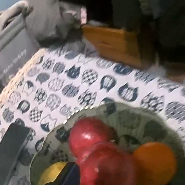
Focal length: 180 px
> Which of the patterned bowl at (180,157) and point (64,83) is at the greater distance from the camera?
Point (64,83)
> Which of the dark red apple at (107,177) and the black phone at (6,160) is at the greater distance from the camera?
The black phone
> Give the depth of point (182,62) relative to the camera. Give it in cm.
67.1 cm
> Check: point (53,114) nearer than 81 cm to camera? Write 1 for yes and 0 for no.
1
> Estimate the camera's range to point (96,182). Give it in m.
0.160 m
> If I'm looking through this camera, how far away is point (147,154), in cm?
20.0 cm
